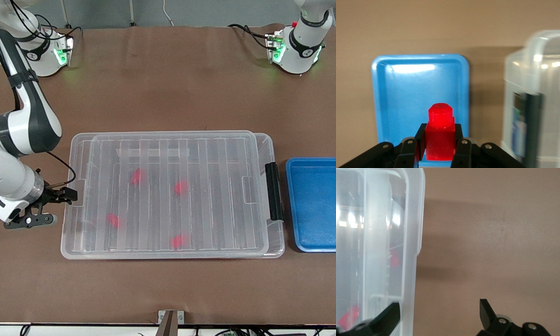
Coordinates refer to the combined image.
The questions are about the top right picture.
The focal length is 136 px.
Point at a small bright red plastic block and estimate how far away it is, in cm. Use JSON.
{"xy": [439, 134], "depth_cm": 13.8}
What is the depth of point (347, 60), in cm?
38.7
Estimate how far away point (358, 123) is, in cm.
41.5
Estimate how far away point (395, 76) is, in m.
0.391
